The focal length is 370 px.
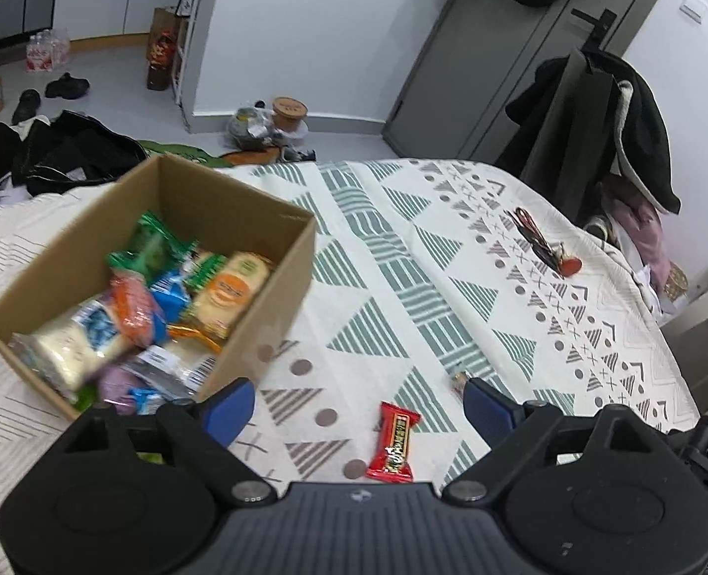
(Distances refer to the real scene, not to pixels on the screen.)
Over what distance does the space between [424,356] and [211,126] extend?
1246 millimetres

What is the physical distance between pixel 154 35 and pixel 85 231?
1882 mm

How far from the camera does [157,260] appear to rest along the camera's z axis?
0.27m

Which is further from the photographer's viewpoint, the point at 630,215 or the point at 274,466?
the point at 630,215

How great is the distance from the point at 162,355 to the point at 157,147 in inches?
45.54

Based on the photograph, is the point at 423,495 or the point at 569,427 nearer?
the point at 423,495

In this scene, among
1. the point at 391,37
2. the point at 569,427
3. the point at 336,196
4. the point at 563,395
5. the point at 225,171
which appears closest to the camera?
the point at 569,427

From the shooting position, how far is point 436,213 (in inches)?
19.83

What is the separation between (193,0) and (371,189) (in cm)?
124.7

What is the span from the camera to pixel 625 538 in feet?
0.12

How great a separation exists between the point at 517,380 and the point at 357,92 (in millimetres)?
1436

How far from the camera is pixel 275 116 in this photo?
3.959 ft

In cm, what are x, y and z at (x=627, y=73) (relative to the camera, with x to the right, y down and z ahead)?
(61.2, -48.8, 55.4)

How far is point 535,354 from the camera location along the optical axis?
0.39m

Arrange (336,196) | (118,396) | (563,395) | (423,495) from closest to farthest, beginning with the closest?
(423,495)
(118,396)
(563,395)
(336,196)

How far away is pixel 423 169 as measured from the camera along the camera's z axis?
1.871 feet

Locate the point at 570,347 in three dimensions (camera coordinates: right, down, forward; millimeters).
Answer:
(282, 77, 418)

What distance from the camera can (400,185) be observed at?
0.52 m

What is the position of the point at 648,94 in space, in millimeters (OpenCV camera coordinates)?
(669, -449, 553)

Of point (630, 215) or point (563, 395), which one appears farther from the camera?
point (630, 215)

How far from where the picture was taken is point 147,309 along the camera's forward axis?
0.23 m

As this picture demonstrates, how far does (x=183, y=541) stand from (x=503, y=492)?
58mm

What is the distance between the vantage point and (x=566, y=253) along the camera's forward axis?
0.54 m
